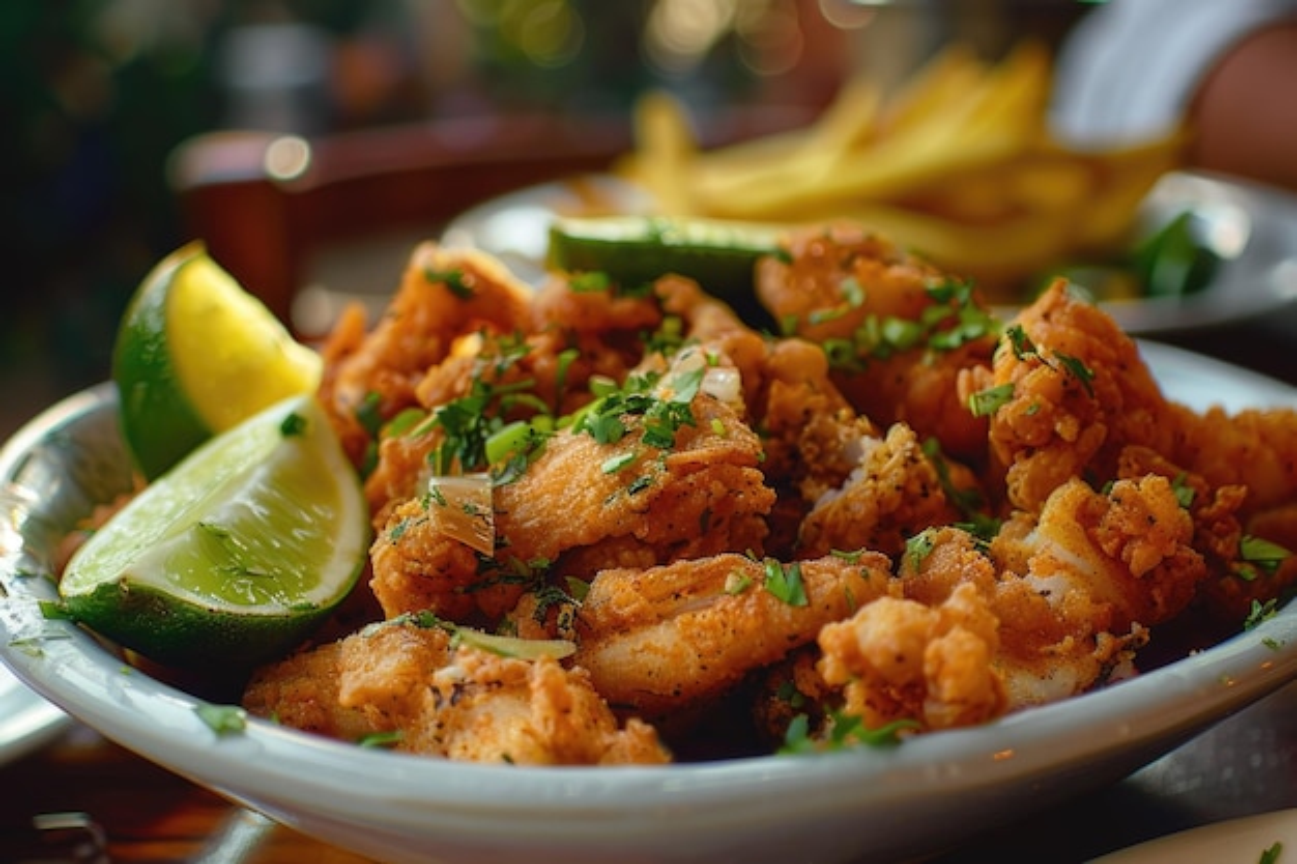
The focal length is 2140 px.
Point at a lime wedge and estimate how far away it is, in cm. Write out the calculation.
Pixel: (228, 545)
Opposite edges: (96, 630), (353, 469)
Span in the image = sqrt((353 - 96)^2 + (630 - 469)^2) = 303 px
True span: about 5.2 cm
Distance = focal length * true span / span in the image = 2140 * 5.2 / 303 = 36.7 cm
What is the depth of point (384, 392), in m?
0.410
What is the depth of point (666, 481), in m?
0.341
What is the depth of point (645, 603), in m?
0.331
